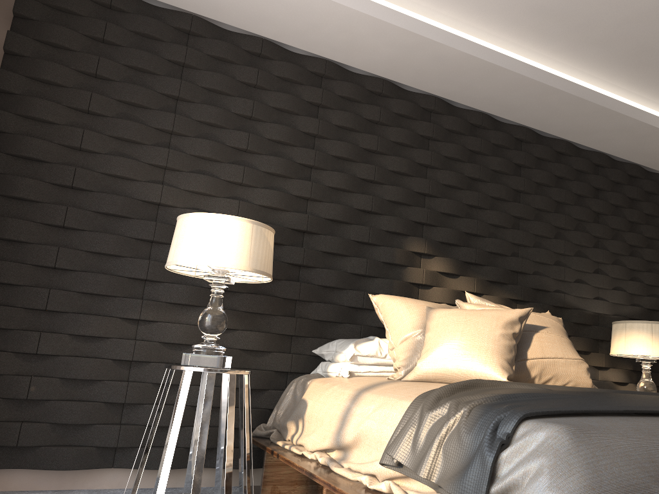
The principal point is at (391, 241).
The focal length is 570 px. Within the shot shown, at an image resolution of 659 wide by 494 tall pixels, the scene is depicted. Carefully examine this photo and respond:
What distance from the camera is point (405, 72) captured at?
3.60m

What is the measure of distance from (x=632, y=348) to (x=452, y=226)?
1.43 metres

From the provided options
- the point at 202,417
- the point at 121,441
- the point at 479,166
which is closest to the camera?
the point at 202,417

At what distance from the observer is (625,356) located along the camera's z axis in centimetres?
402

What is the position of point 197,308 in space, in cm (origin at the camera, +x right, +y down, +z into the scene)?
(-101, 35, 294)

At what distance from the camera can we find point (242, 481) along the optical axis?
2523 millimetres

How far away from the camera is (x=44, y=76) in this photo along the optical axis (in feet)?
9.01

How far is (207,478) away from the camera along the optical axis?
2892mm

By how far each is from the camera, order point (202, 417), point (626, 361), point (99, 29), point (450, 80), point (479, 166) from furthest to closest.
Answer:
point (626, 361), point (479, 166), point (450, 80), point (99, 29), point (202, 417)

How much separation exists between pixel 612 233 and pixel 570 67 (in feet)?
4.79

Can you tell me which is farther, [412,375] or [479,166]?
[479,166]

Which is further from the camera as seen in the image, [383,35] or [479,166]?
[479,166]

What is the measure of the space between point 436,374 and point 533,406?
91cm

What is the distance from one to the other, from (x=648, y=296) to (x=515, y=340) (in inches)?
102

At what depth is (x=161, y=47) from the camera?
3063 mm

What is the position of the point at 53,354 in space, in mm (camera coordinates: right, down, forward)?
(-1552, 518, 2598)

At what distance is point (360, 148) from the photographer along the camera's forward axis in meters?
3.53

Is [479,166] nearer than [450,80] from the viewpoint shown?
No

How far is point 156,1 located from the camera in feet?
10.3

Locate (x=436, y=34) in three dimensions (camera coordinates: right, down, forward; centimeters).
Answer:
(26, -118, 324)

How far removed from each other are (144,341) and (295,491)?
1.03 meters

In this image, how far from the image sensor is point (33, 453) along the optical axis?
8.27 feet

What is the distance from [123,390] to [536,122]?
10.4ft
